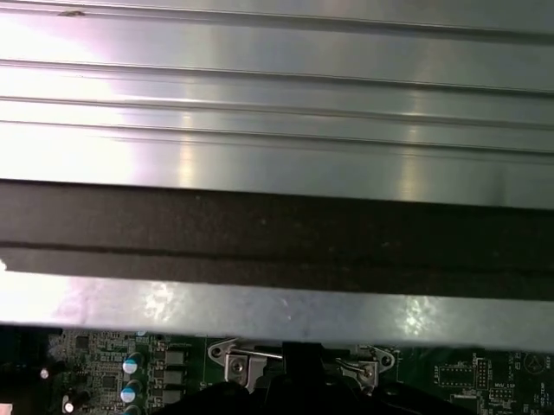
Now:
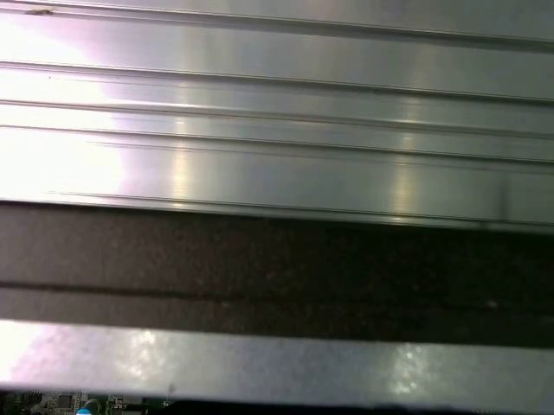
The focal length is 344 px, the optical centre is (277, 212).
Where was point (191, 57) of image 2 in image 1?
[202, 54]
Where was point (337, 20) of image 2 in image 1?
[343, 16]
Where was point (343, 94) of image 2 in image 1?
[349, 89]
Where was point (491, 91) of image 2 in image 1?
[497, 84]
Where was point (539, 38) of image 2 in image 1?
[546, 31]
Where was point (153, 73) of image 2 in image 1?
[165, 70]
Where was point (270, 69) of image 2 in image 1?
[278, 65]
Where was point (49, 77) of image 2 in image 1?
[66, 74]
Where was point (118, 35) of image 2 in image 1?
[131, 33]
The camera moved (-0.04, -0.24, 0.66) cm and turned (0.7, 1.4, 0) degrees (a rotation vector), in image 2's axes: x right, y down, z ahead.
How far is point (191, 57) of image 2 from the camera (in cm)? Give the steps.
Match in image 1: (202, 54)
Lens distortion: small
With the camera's turn undone = (202, 54) rotated by (-0.7, -1.4, 0) degrees = (194, 58)
Shift in x = 194 - 191 = 3 px, too small to triangulate
Estimated depth ≈ 21.2 cm
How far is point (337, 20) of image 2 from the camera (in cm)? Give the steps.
Match in image 1: (343, 16)
Lens distortion: small
With the camera's turn undone = (343, 16) rotated by (-0.7, -1.4, 0) degrees = (334, 22)
Shift in x = 334 - 337 = -3 px, too small to triangulate
Estimated depth ≈ 21.2 cm
